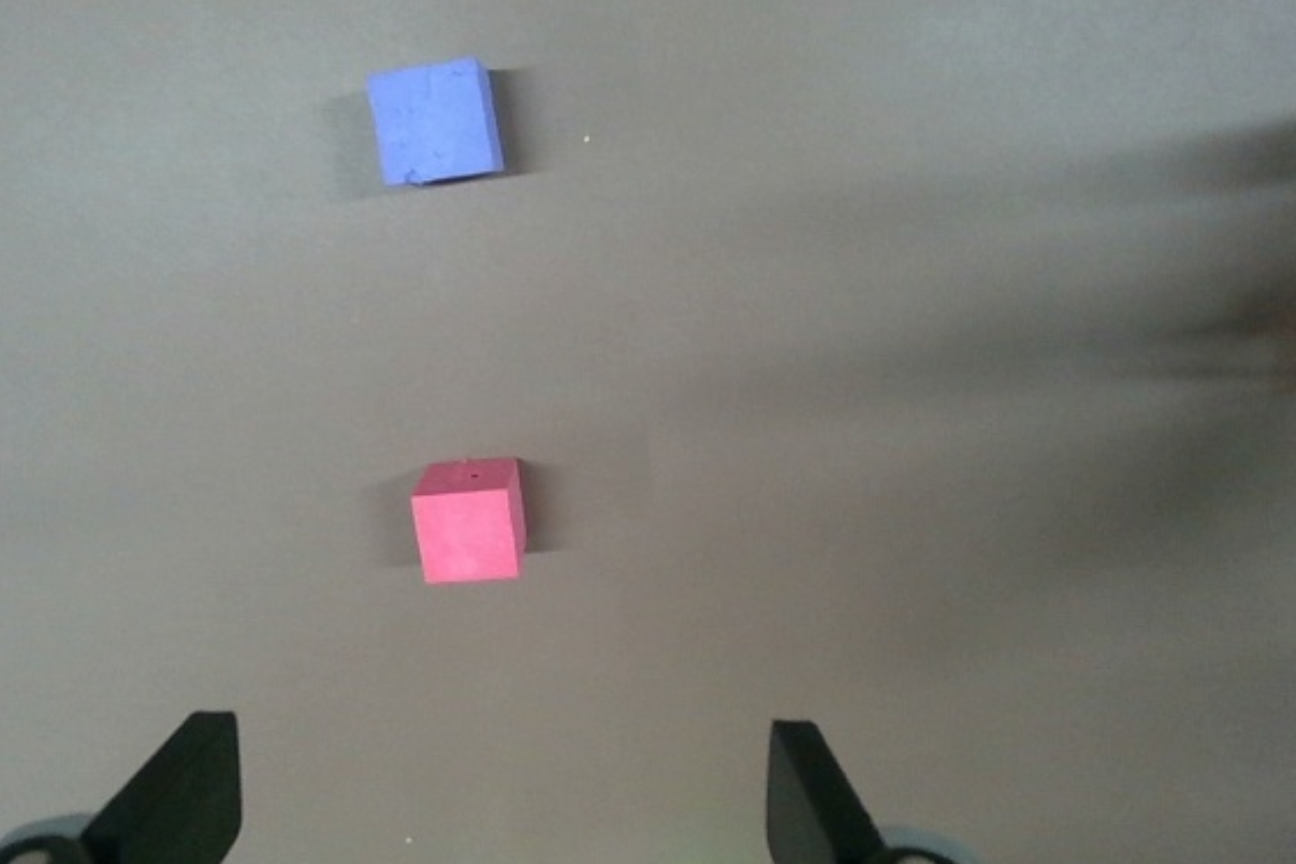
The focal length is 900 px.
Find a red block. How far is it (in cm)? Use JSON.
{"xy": [471, 524], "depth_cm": 55.1}
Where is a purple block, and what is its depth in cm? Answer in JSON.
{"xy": [434, 123], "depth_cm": 48.5}
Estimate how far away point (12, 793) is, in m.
0.691
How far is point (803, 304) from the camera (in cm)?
56.3
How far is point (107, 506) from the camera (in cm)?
61.8
